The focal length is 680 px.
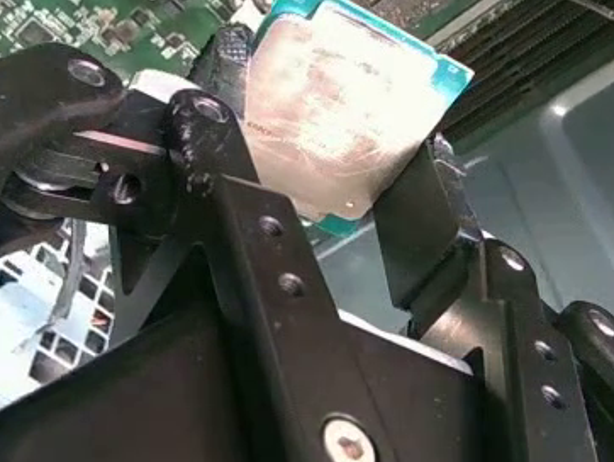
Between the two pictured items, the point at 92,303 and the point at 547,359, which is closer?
the point at 547,359

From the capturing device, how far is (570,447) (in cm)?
8.2

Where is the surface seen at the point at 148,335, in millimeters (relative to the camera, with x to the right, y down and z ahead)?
(-17, 11, 75)

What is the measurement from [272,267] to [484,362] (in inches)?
1.42

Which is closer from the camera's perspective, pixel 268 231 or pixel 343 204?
pixel 268 231

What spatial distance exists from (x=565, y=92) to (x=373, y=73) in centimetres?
17.9

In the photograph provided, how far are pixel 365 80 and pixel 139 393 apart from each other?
0.089m

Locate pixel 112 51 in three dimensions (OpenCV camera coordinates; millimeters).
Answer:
(-80, -74, 270)

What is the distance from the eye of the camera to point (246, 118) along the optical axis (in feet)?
0.461

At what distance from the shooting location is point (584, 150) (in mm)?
264

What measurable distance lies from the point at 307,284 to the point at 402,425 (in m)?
0.019

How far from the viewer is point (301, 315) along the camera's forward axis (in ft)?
0.251

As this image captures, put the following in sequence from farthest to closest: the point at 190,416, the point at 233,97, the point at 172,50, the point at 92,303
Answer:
the point at 92,303 → the point at 172,50 → the point at 233,97 → the point at 190,416

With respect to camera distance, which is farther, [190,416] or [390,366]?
[390,366]

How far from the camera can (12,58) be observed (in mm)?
94

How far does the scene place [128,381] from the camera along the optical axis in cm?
6.7

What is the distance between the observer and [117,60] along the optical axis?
27.2 centimetres

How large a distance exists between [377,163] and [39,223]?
7.7cm

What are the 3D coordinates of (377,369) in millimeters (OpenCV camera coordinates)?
(9, 17, 86)

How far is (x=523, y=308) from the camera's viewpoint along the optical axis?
107 millimetres

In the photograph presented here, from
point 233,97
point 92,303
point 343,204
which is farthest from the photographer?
point 92,303

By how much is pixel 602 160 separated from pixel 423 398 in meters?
0.201

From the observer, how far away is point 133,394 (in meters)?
0.066
